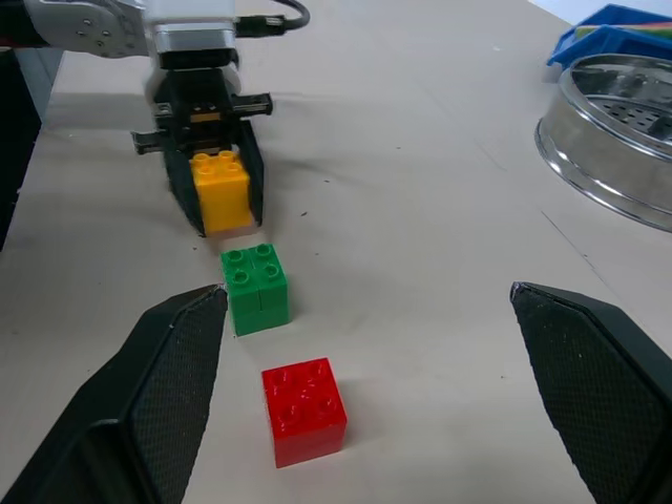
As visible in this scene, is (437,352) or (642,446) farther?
(437,352)

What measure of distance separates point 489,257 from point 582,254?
0.073 meters

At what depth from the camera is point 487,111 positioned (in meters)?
0.441

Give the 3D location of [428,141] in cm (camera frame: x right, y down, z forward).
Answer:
(9.2, -10.4, 38.9)

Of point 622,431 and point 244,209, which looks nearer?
point 622,431

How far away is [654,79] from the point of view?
434 mm

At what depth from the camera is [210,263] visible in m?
0.256

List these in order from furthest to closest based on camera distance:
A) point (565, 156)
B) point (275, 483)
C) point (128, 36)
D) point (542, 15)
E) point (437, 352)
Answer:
point (542, 15), point (565, 156), point (128, 36), point (437, 352), point (275, 483)

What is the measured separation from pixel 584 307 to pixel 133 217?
0.895 feet

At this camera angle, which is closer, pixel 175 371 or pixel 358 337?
pixel 175 371

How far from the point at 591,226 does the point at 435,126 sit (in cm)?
16.9

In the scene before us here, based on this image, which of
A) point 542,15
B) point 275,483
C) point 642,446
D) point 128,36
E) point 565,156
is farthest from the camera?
point 542,15

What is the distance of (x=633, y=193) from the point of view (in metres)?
0.335

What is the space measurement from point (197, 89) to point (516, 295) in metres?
0.233

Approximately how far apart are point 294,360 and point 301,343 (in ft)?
0.036

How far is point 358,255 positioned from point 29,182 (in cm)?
24.5

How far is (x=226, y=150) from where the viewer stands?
269 millimetres

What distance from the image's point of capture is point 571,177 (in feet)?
1.191

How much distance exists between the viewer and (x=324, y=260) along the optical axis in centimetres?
26.7

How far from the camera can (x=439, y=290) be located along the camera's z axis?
0.848 ft

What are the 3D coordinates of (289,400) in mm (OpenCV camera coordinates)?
(-17, 60, 166)

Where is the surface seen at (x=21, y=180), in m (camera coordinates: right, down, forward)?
(-0.278, -0.065, 0.367)

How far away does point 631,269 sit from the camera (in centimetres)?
29.0
